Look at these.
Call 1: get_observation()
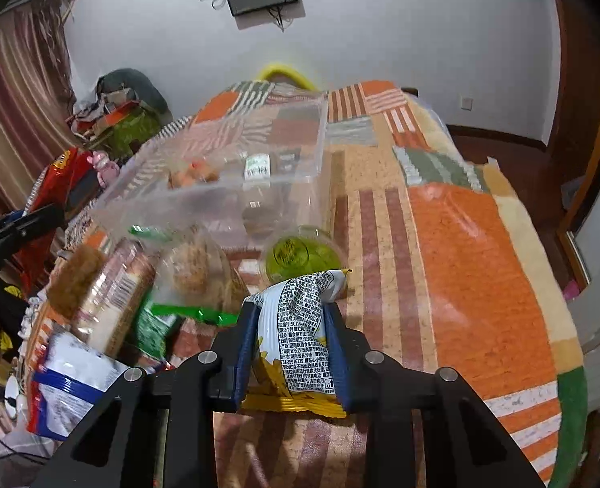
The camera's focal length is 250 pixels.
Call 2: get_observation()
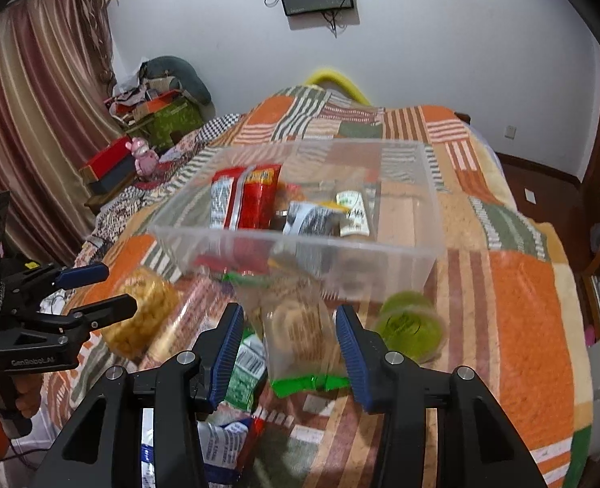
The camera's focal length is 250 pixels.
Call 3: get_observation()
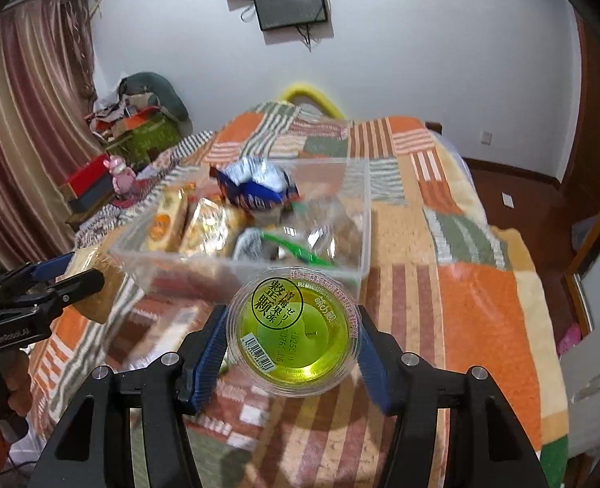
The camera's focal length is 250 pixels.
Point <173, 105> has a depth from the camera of 1.418 meters.
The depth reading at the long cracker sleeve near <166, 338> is 0.158 meters.
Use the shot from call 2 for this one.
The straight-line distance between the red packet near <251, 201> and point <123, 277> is 0.231 meters.
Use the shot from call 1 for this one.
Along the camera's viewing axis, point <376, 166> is 0.243 meters out.
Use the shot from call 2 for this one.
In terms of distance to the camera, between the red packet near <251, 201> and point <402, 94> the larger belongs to point <402, 94>.
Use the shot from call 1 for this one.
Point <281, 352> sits 0.090 meters from the camera.
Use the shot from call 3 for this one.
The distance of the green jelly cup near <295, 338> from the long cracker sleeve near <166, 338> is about 0.120 meters.
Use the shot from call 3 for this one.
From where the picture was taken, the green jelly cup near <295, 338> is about 0.096 meters away.
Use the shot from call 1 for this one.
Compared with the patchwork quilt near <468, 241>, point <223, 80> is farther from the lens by 1.178 meters.
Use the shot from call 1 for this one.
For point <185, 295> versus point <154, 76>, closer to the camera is point <185, 295>.
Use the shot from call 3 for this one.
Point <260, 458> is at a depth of 0.116 meters.
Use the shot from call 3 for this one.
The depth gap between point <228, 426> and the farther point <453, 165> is 0.314 meters.
